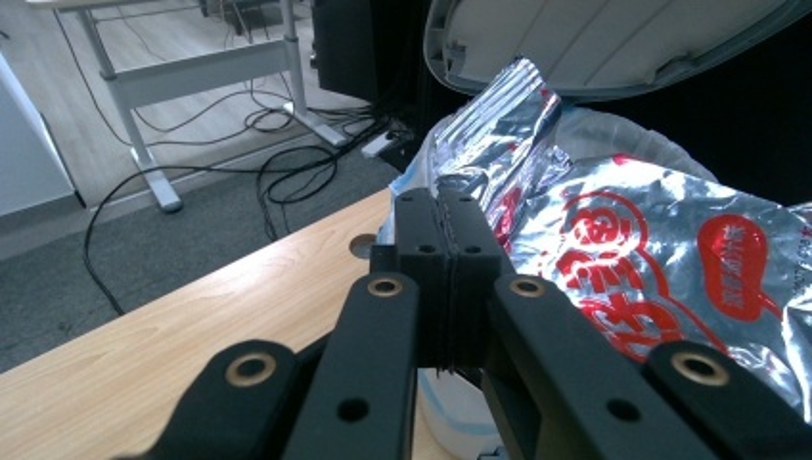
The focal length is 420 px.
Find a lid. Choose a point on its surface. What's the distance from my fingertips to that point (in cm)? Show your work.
Where the fingertips would meet: pixel (424, 212), depth ~ 10.8 cm
Lid: pixel (613, 48), depth ~ 27.1 cm
Ahead = object depth - fingertip depth = 27.1 - 10.8 = 16.3 cm
Right of the fingertips ~ 13.2 cm
Down from the fingertips ~ -11.4 cm
Total distance = sqrt(ahead**2 + right**2 + down**2) = sqrt(16.3**2 + 13.2**2 + (-11.4)**2) = 23.9 cm
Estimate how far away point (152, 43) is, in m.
2.723
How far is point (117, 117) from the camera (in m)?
2.056
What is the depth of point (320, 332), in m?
0.455
